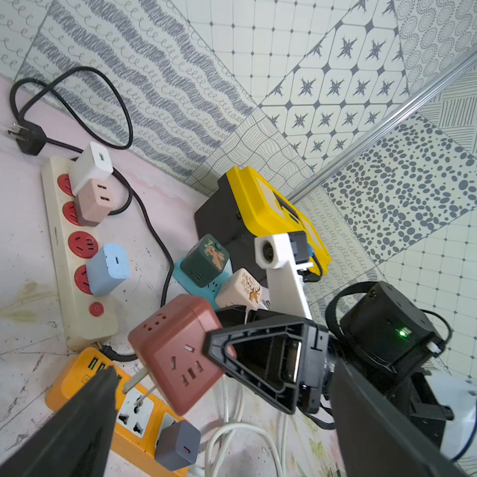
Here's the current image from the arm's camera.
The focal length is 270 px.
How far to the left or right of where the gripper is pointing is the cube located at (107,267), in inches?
Roughly 5.0in left.
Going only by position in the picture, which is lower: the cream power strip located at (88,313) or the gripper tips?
In the picture, the gripper tips appear lower than the cream power strip located at (88,313).
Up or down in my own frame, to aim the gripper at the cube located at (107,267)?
You'd move down.
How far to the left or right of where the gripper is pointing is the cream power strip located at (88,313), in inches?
Roughly 5.9in left.
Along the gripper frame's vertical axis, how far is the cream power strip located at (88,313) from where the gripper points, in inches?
Go 4.8in down.
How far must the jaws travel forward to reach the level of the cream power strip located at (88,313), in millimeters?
About 163mm, forward only.
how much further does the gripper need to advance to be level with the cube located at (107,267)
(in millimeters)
That'd be 182mm.
